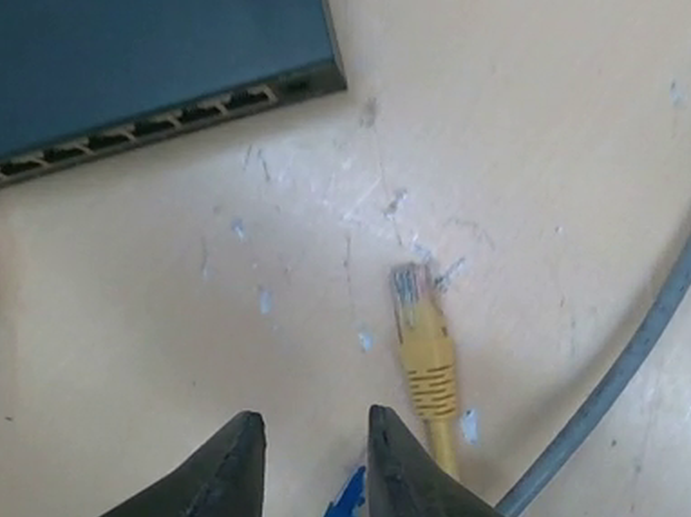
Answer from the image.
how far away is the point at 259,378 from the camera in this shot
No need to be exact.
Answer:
About 21 cm.
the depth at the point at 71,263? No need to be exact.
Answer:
About 23 cm.
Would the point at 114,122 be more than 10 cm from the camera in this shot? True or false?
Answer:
True.
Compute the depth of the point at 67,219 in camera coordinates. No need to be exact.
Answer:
About 23 cm.
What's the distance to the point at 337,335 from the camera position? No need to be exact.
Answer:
About 21 cm.
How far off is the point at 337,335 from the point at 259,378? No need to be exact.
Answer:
About 3 cm.
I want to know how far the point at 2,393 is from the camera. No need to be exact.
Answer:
About 22 cm.
